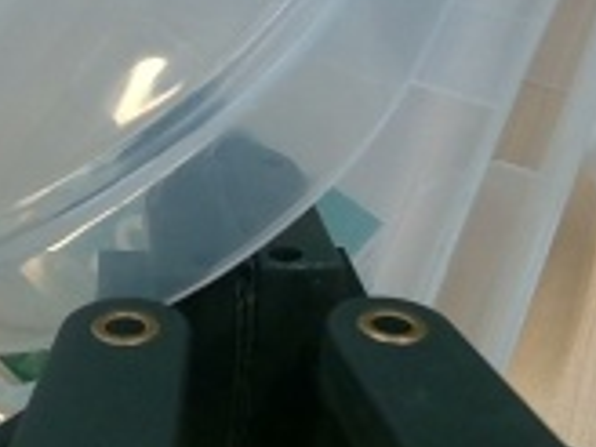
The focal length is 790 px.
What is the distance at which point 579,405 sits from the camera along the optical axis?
0.256m

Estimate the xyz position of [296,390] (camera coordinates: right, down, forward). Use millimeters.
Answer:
(-1, 19, 91)

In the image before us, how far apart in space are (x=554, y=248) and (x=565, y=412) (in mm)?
57

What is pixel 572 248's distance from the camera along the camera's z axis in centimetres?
28.5

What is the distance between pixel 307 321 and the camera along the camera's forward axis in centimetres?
9.1

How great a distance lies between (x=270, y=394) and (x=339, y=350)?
0.058ft

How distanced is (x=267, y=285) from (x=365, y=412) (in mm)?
23

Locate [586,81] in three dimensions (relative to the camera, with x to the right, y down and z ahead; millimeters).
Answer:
(67, -33, 201)

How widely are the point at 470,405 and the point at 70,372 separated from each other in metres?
0.035

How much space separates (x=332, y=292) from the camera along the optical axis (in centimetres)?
9.1

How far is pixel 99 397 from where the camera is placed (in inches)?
2.64

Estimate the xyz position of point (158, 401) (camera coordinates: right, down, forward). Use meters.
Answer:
(-0.012, 0.015, 0.068)

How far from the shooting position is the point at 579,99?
0.651 ft

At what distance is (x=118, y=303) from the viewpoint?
8.3 centimetres

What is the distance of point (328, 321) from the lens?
8.1 centimetres

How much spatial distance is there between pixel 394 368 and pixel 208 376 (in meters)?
0.025

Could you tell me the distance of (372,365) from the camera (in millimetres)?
74
